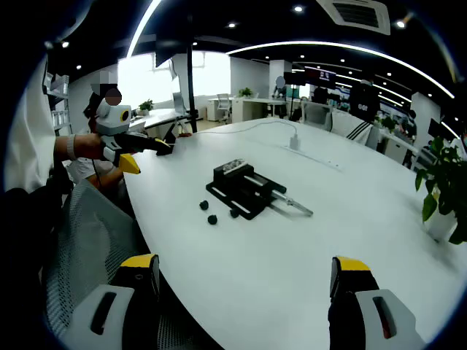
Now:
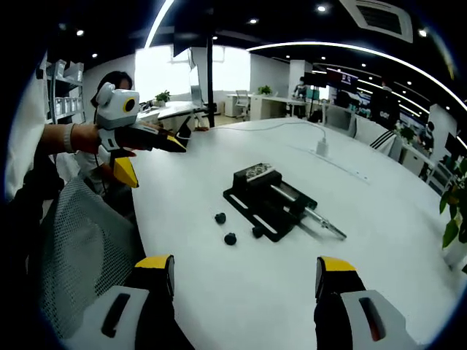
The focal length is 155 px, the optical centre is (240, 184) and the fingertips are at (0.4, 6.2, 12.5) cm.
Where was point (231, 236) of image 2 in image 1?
[213, 217]
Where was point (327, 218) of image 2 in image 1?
[292, 198]
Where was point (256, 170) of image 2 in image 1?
[231, 165]
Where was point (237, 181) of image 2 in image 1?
[216, 175]
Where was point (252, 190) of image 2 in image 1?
[229, 181]
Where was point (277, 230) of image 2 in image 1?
[250, 211]
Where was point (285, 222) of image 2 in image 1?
[257, 204]
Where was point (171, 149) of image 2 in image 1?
[161, 149]
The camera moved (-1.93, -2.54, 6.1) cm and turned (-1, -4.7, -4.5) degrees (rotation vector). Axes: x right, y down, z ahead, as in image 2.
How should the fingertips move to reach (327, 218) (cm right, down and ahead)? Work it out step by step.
Match in image 1: (292, 198)
Lens distortion: too large to triangulate
Estimated depth ≈ 26.6 cm
Right of the camera ≈ 17.3 cm
Down from the camera ≈ 6.8 cm
From the fingertips = (right, down, depth) - fingertips = (17.3, 6.8, 26.6) - (0.4, 6.2, 12.5) = (16.9, 0.6, 14.1) cm
Would the fingertips close on that exact spot? no
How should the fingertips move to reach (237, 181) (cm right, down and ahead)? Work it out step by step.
Match in image 1: (216, 175)
Lens distortion: small
With the camera's turn undone = (216, 175) rotated by (1, 4.7, 4.5) degrees = (230, 171)
Parallax in y = 171 - 181 = -10 px
Pixels from centre = 171 - 184 = -13 px
Depth = (focal length * move down - pixels from centre * move ahead) / parallax = (155 * (-2.54) - (-13) * 6.1) / (-10) = (-393.7 - (-79.3)) / (-10) = -314.4 / (-10) = 31.4 cm
Right of the camera = (x - centre x) * depth / focal length = (237 - 240) * 31.4 / 155 = -0.6 cm
Down from the camera = (y - centre y) * depth / focal length = (181 - 184) * 31.4 / 155 = -0.6 cm
From the fingertips = (right, down, depth) - fingertips = (-0.6, -0.6, 31.4) - (0.4, 6.2, 12.5) = (-1.0, -6.8, 18.9) cm
Would the fingertips close on that exact spot? no
